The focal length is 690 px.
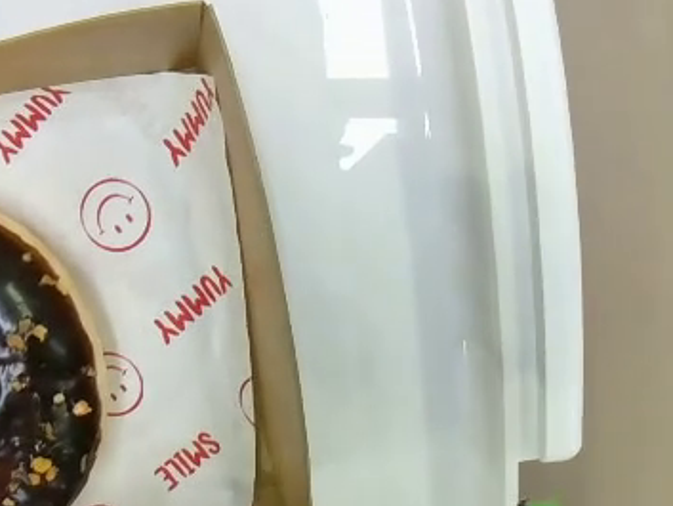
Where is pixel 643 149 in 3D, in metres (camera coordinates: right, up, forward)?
(0.080, 0.028, 0.168)

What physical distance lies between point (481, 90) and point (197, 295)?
0.08 metres

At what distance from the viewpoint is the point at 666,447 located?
0.611 ft

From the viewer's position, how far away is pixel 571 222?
14.5 cm

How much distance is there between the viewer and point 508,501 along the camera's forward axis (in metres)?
0.16

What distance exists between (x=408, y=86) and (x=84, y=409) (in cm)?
10.5

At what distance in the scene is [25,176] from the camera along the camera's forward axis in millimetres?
160

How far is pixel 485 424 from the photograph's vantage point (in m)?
0.17

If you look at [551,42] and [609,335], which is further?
[609,335]

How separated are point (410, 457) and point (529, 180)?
0.267ft

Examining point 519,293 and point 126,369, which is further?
point 126,369

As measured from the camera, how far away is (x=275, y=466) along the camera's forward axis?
17.3cm

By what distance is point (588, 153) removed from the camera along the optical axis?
0.551 ft

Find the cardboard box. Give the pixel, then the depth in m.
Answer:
(269, 438), 0.171 m

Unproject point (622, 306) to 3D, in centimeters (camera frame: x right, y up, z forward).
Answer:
(7.8, -1.3, 17.7)

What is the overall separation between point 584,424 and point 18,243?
0.15 meters

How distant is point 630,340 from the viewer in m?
0.18
